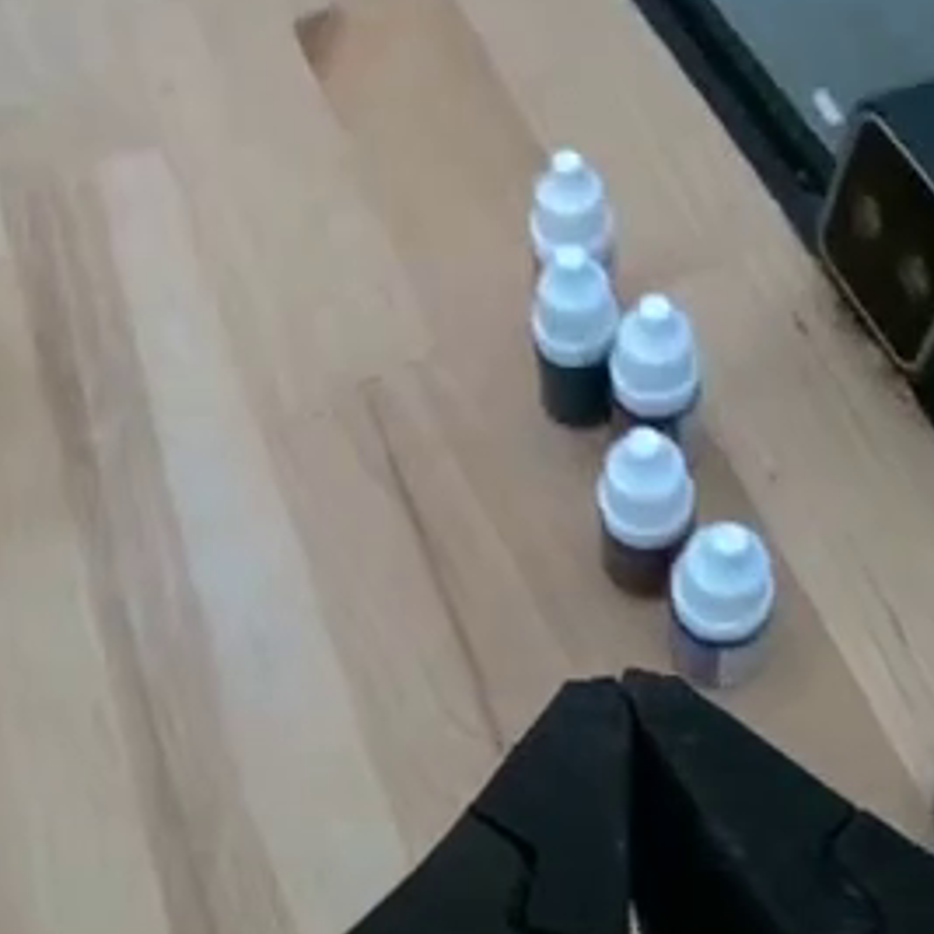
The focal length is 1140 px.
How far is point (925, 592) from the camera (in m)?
0.227
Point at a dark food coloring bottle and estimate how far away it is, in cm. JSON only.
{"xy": [648, 498], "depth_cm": 20.0}
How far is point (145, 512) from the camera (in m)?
0.252
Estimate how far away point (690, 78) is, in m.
0.302
